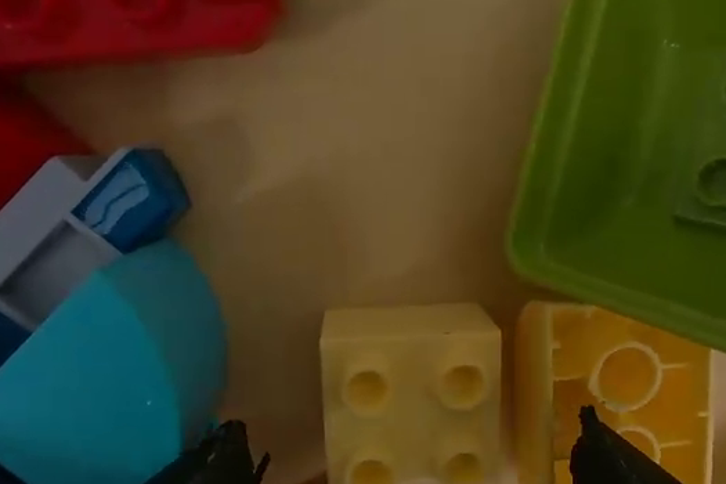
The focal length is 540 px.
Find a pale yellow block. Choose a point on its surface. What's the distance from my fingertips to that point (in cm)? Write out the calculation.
Where the fingertips would meet: pixel (410, 452), depth ≈ 9.5 cm
Pale yellow block: pixel (410, 372), depth ≈ 9.8 cm
Ahead = object depth - fingertip depth = 9.8 - 9.5 = 0.3 cm
Right of the fingertips ≈ 0.0 cm
Down from the fingertips ≈ -1.3 cm
Distance = √(ahead² + right² + down²) = √(0.3² + 0.0² + (-1.3)²) = 1.3 cm
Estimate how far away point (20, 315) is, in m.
0.089
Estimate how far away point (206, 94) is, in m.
0.103
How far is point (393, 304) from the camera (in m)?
0.114
